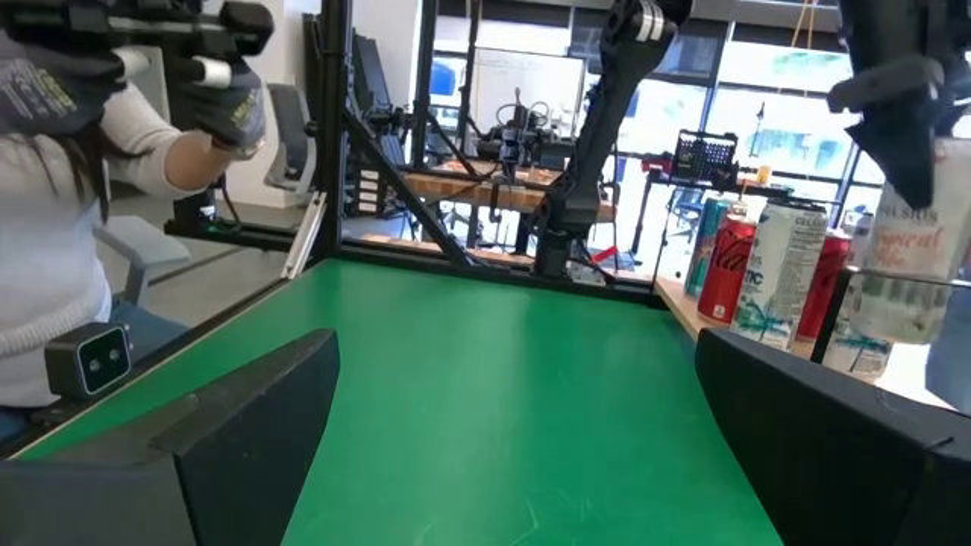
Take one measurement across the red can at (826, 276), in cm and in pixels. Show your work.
Actual span ≈ 12.6 cm
Edges: (806, 340), (841, 234)
Span in pixels = √((841 - 806)² + (340 - 234)²) = 112 px
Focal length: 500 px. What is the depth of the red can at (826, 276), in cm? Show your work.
Distance from the camera = focal length · actual span / span in pixels = 500 · 12.6 / 112 = 56.2 cm
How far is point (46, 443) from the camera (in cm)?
36.4
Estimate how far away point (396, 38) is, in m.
3.216
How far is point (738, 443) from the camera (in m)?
0.094
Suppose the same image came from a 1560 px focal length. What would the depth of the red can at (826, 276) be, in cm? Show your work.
Distance from the camera = focal length · actual span / span in pixels = 1560 · 12.6 / 112 = 175.5 cm
